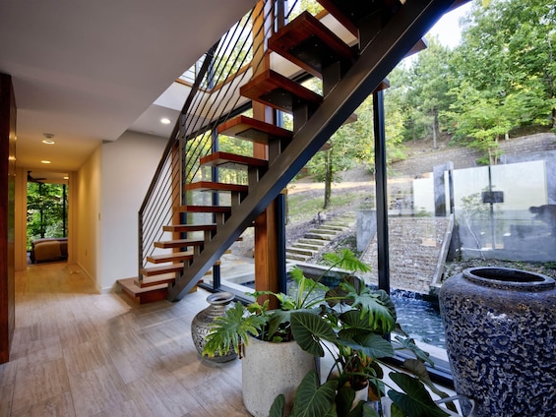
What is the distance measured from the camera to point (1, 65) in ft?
6.83

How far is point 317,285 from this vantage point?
169 centimetres

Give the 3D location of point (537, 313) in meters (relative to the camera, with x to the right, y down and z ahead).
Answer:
(0.88, 0.35, 0.89)

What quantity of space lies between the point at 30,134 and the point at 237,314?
420cm

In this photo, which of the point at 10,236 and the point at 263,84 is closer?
the point at 263,84

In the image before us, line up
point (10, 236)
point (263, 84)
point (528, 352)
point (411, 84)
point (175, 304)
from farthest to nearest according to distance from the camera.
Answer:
point (175, 304)
point (10, 236)
point (411, 84)
point (263, 84)
point (528, 352)

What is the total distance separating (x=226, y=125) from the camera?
1.62 m

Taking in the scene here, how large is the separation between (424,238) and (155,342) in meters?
2.37

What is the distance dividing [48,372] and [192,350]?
0.99m

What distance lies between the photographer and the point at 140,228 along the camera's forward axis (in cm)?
358

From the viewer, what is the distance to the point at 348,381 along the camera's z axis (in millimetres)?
1350

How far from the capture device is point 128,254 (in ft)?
13.6

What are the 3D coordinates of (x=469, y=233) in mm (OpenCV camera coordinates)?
(1188, 155, 1637)

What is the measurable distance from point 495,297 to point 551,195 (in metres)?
0.85

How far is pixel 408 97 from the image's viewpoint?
1906 millimetres

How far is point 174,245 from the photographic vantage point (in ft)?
8.65

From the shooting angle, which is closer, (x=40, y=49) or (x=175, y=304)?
(x=40, y=49)

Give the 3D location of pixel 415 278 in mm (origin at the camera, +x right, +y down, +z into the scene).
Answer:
(984, 502, 1895)

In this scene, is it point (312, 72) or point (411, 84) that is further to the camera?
point (411, 84)

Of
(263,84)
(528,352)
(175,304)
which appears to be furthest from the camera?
(175,304)

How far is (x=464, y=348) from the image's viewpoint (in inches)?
40.6

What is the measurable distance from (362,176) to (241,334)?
145cm

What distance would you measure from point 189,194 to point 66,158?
3.01 metres
